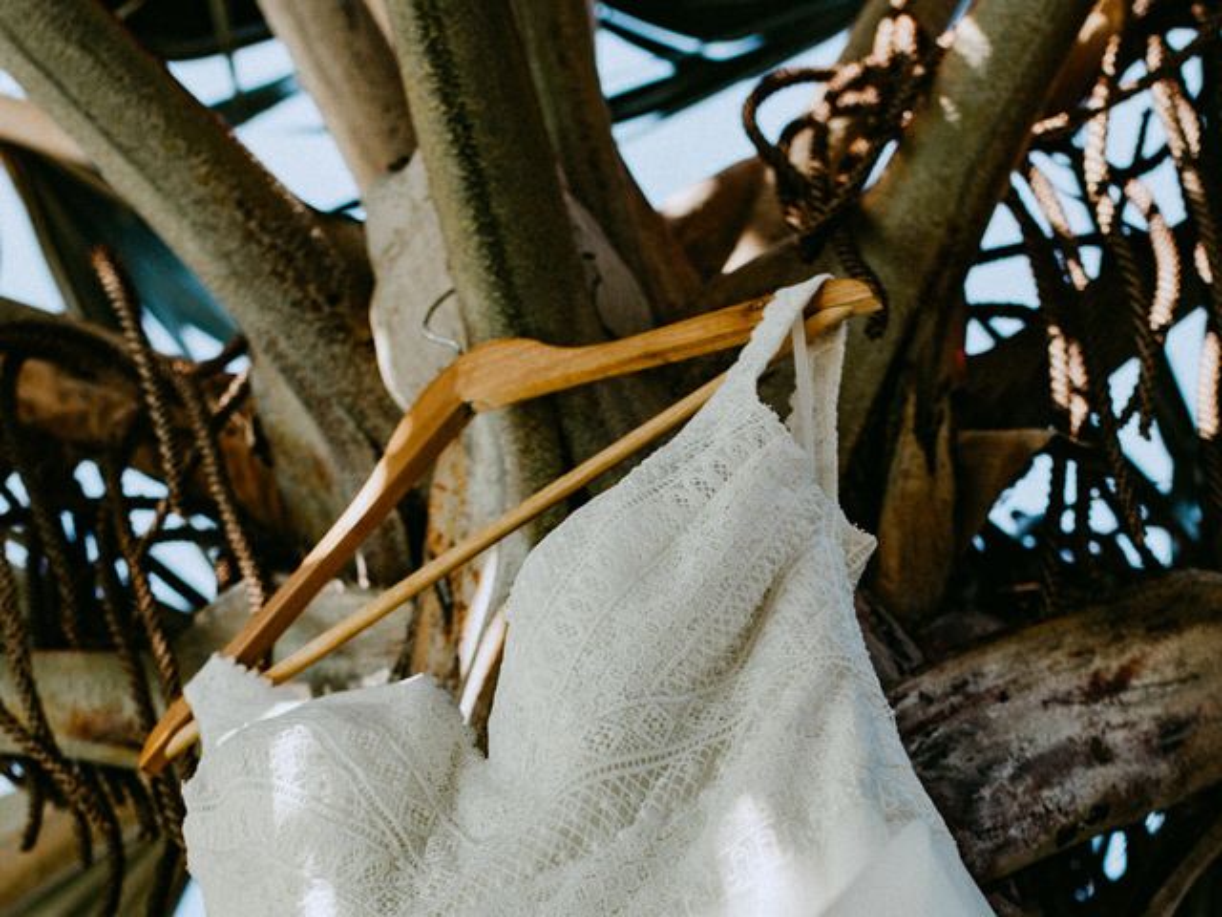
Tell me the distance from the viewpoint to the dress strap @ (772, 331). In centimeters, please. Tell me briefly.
The camera sees the dress strap @ (772, 331) at a depth of 111.7 cm.
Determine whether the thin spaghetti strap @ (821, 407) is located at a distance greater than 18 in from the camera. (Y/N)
Y
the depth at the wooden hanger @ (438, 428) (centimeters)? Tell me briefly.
The distance between the lens and the wooden hanger @ (438, 428) is 123.7 cm.
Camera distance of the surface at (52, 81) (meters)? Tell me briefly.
Looking through the camera, the surface at (52, 81) is about 1.390 m away.
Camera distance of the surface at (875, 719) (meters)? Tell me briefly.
In camera coordinates, the surface at (875, 719) has a depth of 1.015 m.
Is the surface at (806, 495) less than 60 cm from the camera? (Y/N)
N
